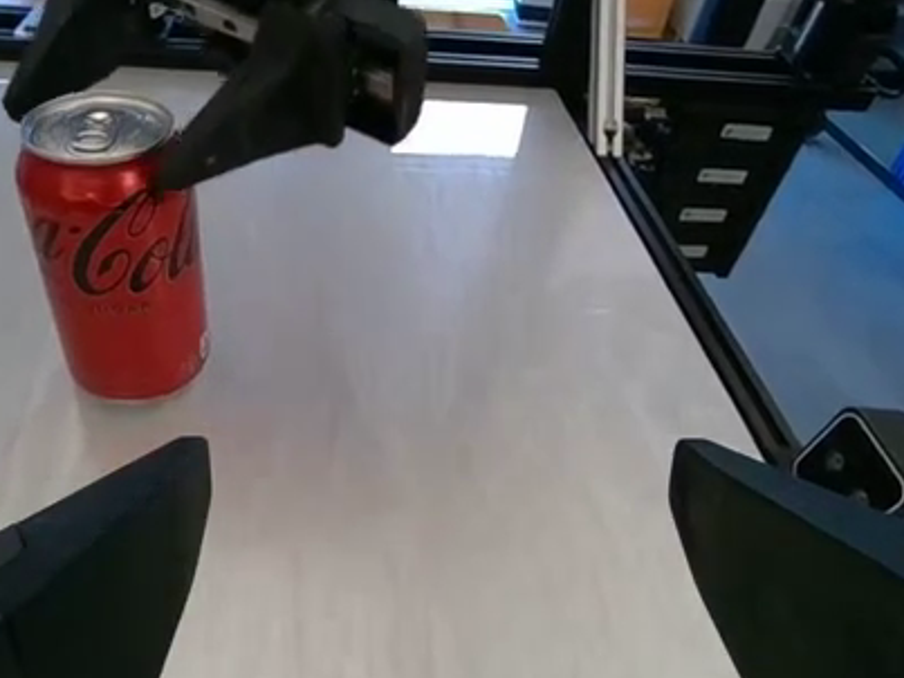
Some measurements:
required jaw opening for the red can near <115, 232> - 5.9 centimetres
